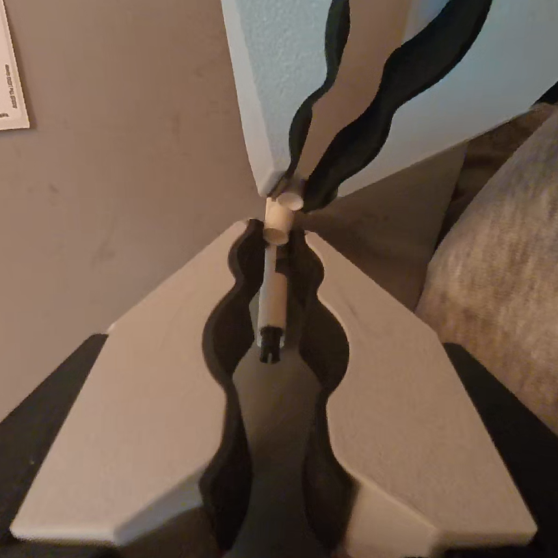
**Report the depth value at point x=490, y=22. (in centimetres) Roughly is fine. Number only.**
8

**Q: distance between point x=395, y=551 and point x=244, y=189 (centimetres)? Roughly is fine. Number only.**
12

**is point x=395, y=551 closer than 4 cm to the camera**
no

